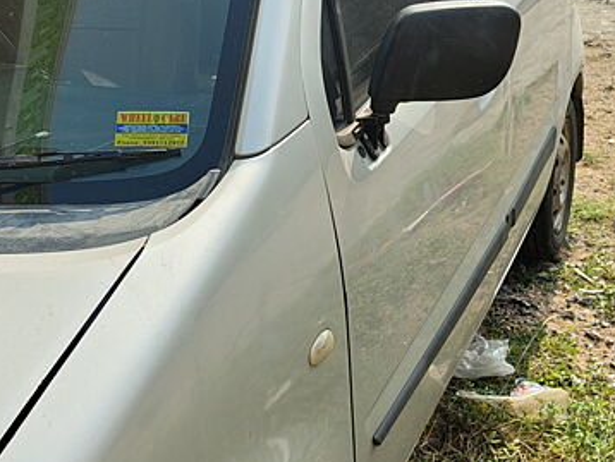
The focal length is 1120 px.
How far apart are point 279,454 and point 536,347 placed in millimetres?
2250

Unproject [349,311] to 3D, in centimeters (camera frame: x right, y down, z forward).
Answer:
(7, 14, 191)

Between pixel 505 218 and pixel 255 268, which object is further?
pixel 505 218

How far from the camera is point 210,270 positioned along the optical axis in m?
1.50

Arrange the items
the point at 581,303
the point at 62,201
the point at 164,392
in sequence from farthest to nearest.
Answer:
1. the point at 581,303
2. the point at 62,201
3. the point at 164,392

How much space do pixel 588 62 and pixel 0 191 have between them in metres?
6.22

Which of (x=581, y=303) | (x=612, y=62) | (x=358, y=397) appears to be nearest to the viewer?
(x=358, y=397)

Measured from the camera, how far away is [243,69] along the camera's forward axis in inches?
69.1

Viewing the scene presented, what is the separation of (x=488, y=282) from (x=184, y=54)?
55.8 inches

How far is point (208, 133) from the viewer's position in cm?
171

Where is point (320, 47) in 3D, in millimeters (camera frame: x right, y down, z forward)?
(21, -310, 1911)

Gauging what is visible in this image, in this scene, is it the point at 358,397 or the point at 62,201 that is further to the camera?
the point at 358,397

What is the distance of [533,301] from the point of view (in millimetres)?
4065

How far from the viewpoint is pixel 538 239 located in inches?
166

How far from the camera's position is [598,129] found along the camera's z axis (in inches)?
241

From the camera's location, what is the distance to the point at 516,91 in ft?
10.1

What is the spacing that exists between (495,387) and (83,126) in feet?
6.59

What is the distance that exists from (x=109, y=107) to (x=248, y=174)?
29 cm

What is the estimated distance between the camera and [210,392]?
4.74ft

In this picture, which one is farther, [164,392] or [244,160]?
[244,160]

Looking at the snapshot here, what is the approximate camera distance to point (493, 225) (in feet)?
9.79

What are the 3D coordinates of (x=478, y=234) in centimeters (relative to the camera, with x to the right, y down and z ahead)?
(42, 1, 282)

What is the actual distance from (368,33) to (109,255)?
0.90 m
